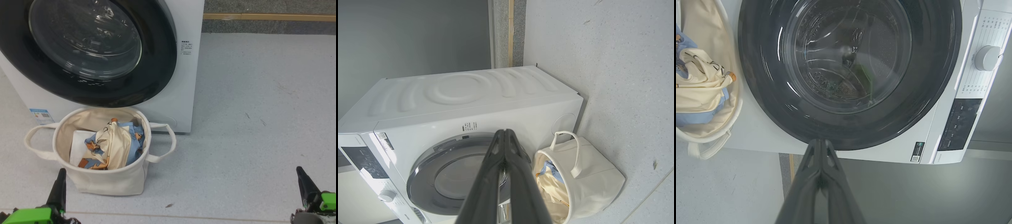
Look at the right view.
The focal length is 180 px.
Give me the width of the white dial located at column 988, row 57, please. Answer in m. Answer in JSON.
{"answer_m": 0.053}
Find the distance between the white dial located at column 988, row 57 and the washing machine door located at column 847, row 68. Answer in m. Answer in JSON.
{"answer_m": 0.325}
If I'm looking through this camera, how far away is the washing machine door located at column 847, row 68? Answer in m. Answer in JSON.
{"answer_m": 0.468}
